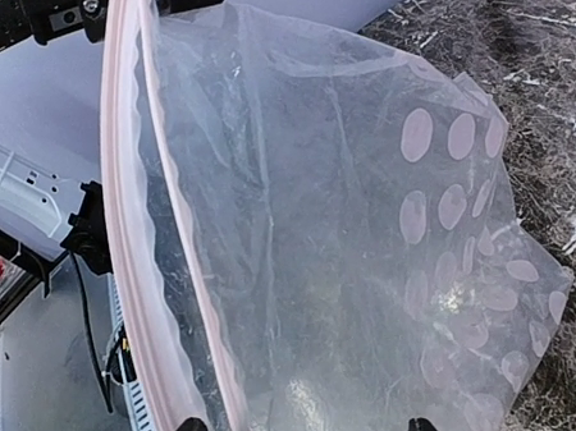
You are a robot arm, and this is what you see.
How far away from the viewer does the zipper near (127, 166) sit?
1: 6 cm
2: 4 cm
3: 10 cm
Answer:
3
What distance separates pixel (65, 265) from the camera?
1: 22 cm
2: 12 cm
3: 40 cm
4: 72 cm
Answer:
4
Quick one: pixel (472, 379) or pixel (142, 24), which is farther out from the camera?
1: pixel (142, 24)
2: pixel (472, 379)
Answer:
2
Depth-wise, pixel (526, 214) or pixel (557, 44): which comes first?
1: pixel (557, 44)
2: pixel (526, 214)
Answer:
2
Could you tell me how far apart pixel (472, 379) and the zipper near (127, 166) really are?
1: 31 cm
2: 69 cm
3: 329 cm
4: 150 cm
Answer:
1
